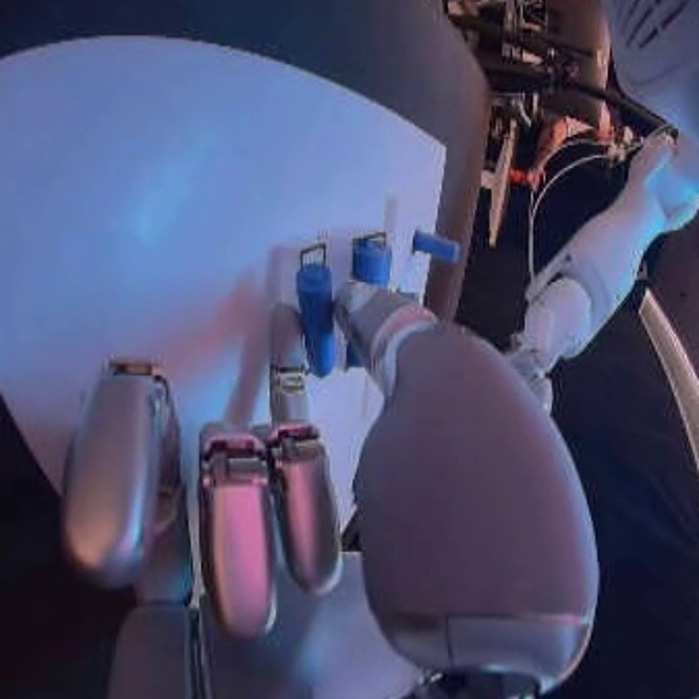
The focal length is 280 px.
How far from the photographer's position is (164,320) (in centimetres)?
8.7

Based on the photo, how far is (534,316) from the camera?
0.360m

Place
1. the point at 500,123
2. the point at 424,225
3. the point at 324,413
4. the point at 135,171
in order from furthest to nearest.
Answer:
the point at 500,123, the point at 424,225, the point at 324,413, the point at 135,171

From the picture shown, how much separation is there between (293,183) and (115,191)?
0.079 metres

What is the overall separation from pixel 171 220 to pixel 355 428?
0.230 meters

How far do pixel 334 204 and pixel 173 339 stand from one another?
0.106 meters

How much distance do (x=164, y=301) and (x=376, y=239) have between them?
0.159 metres

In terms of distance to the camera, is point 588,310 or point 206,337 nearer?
point 206,337

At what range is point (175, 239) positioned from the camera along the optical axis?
0.274ft

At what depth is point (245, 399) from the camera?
132 mm

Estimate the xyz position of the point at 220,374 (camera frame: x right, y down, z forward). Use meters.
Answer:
(-0.056, 0.008, 0.115)

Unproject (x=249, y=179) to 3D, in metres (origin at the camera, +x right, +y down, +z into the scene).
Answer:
(-0.040, -0.056, 0.104)

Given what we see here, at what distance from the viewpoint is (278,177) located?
116 millimetres

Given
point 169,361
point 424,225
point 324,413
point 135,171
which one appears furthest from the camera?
point 424,225

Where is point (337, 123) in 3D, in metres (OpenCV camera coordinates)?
(-0.006, -0.100, 0.138)

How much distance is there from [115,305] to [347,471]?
26.1cm

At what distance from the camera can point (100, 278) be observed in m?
0.064

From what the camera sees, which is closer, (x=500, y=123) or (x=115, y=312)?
(x=115, y=312)

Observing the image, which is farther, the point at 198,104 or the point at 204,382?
the point at 204,382

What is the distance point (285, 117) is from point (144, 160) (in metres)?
0.065

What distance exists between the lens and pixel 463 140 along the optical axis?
37.5 cm

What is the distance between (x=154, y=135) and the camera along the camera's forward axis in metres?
0.067

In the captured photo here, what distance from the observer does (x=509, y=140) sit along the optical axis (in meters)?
1.289
